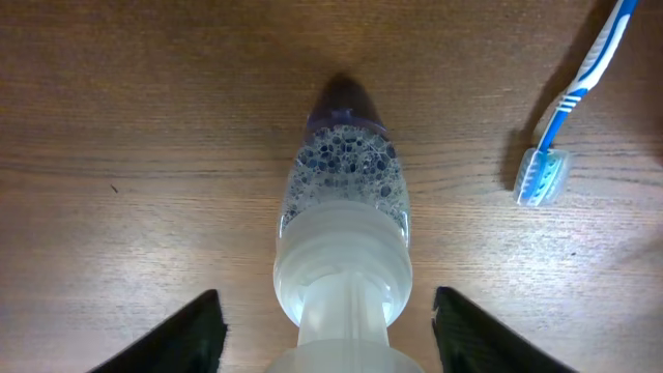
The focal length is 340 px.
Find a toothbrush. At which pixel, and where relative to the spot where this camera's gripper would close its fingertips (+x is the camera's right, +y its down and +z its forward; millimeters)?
(570,98), offset (133, -83, 90)

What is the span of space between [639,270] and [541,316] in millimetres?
75

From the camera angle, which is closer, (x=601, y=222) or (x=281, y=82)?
(x=281, y=82)

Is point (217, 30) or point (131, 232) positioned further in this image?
point (131, 232)

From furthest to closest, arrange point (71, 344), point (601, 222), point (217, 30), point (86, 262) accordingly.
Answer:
point (71, 344) → point (86, 262) → point (601, 222) → point (217, 30)

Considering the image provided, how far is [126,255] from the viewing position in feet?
0.814

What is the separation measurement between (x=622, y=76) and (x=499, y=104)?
6.8 centimetres

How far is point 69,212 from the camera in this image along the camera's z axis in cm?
23.4

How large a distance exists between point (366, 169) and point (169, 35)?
0.148 metres

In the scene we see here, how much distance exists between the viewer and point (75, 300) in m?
0.268

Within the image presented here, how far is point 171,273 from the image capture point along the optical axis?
10.01 inches

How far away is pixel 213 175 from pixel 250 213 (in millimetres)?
35

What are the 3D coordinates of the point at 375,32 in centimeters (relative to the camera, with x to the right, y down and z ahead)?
(2.3, -8.5, 18.3)

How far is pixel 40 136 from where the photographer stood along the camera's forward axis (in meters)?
0.211

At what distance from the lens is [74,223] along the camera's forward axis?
23.7 cm

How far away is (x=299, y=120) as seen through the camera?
20.4 cm

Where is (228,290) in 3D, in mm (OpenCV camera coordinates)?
(-81, 80, 260)

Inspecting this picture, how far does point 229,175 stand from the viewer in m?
0.220
